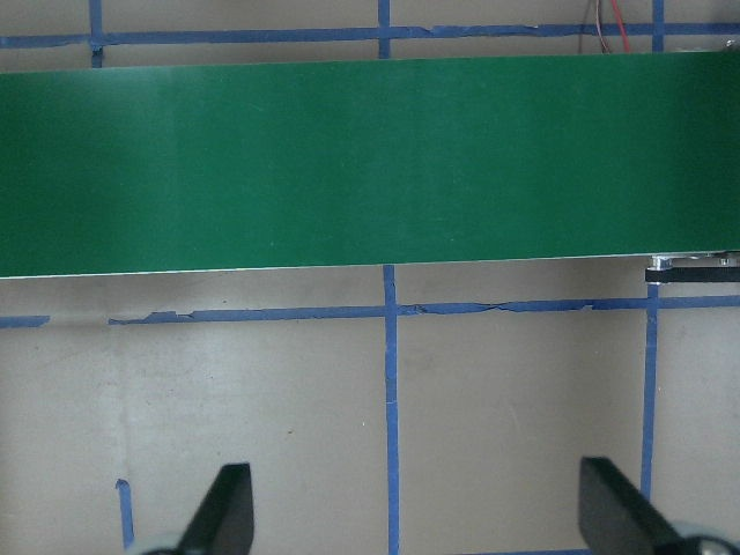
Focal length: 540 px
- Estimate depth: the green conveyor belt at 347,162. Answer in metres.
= 0.400
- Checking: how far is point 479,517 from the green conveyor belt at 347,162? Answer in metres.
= 0.349
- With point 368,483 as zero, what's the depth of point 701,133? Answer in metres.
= -0.093
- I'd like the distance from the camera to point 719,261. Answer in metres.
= 0.423
